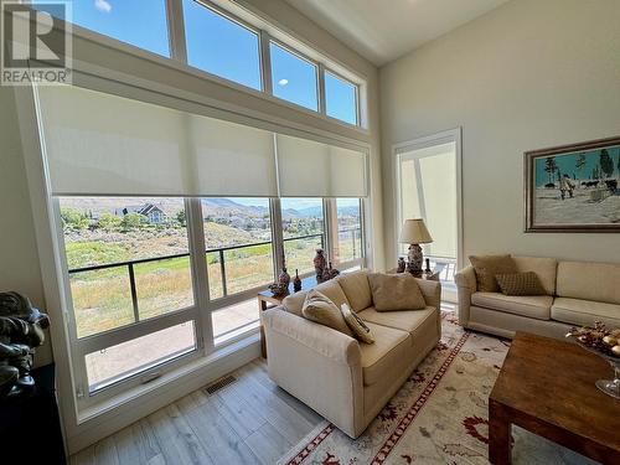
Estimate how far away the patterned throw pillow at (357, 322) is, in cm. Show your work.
Endpoints: (340, 305), (374, 343)
Real size ~ 37.5 cm
Size in the image = sqrt((374 - 340)**2 + (343 - 305)**2) = 51 px
Focal length ~ 260 px
Depth = focal length * real size / size in the image = 260 * 37.5 / 51 = 191.2 cm
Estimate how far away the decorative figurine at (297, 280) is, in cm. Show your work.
Endpoints: (296, 268), (296, 292)
Real size ~ 24.8 cm
Size in the image = 292 - 268 = 24 px
Depth = focal length * real size / size in the image = 260 * 24.8 / 24 = 268.7 cm
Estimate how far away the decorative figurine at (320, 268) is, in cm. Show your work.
Endpoints: (317, 248), (323, 281)
Real size ~ 38.1 cm
Size in the image = sqrt((323 - 317)**2 + (281 - 248)**2) = 34 px
Depth = focal length * real size / size in the image = 260 * 38.1 / 34 = 291.4 cm
